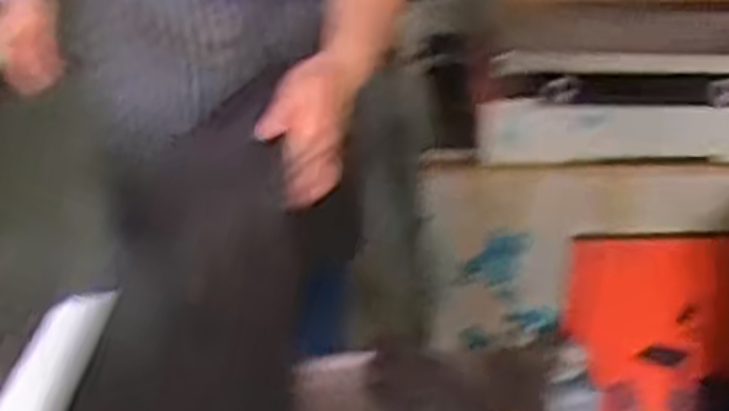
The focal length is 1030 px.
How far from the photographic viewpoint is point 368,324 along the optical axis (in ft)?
6.362

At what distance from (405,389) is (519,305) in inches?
37.90

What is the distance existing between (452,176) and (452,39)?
437 millimetres

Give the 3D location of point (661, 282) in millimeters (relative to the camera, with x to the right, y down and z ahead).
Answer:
(469, 124, 1592)

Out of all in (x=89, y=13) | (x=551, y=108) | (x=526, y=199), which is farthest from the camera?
(x=526, y=199)

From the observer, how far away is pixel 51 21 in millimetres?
1246

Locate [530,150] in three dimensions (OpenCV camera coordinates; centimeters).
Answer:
(23.6, -7.8, 144.3)

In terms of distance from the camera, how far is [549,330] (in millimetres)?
1625

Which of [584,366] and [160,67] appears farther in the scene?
[584,366]

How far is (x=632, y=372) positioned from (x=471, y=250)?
345mm

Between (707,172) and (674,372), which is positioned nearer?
(707,172)

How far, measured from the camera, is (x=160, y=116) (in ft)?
4.183

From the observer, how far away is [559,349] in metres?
1.577

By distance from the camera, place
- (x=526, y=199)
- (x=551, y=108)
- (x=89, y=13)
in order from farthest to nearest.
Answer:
(x=526, y=199), (x=551, y=108), (x=89, y=13)

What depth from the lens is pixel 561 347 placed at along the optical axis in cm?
158.3

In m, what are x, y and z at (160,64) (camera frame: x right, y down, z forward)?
(-0.233, -0.164, 1.218)

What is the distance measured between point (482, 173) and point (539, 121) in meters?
0.131

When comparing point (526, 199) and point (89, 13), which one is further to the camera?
point (526, 199)

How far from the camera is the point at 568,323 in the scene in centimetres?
162.6

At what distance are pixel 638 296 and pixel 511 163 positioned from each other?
0.334 metres

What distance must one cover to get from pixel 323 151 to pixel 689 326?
96.2 cm

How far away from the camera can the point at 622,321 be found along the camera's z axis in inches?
64.06

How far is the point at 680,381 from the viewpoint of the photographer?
166.7 centimetres
